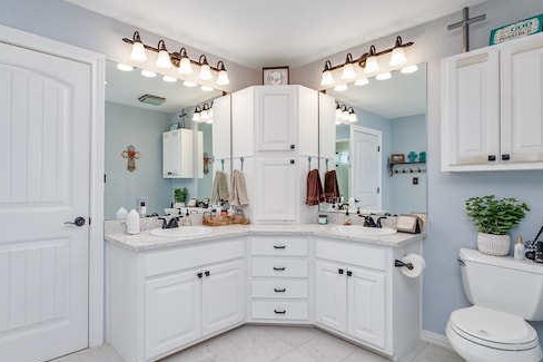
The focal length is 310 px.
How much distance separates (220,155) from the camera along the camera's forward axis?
294cm

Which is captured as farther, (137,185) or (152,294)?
(137,185)

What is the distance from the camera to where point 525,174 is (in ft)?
6.95

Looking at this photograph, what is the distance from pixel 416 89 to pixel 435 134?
0.39 m

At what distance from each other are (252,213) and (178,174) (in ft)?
2.52

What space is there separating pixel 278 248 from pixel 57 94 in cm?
195

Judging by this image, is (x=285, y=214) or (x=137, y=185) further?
(x=285, y=214)

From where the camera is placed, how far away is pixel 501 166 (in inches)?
80.3

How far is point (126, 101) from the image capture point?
90.3 inches

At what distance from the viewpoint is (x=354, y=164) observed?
2.86m

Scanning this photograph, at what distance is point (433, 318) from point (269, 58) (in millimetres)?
2631

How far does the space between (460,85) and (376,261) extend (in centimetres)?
129

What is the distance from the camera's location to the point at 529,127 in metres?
1.96

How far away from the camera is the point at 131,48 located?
2.29 meters

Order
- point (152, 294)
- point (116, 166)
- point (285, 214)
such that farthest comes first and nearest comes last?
point (285, 214) > point (116, 166) > point (152, 294)

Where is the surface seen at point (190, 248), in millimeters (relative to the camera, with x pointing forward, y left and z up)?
(2052, 565, -470)

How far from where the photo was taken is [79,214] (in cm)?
199

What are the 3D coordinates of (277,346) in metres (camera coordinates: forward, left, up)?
(2.22, -0.03, -1.21)

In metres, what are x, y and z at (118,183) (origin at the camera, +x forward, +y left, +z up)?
(2.22, 1.18, -0.02)

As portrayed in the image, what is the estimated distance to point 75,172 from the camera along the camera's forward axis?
6.46 ft

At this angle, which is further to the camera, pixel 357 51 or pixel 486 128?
pixel 357 51

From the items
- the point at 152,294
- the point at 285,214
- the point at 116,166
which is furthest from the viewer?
the point at 285,214

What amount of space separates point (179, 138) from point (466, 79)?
2.16m
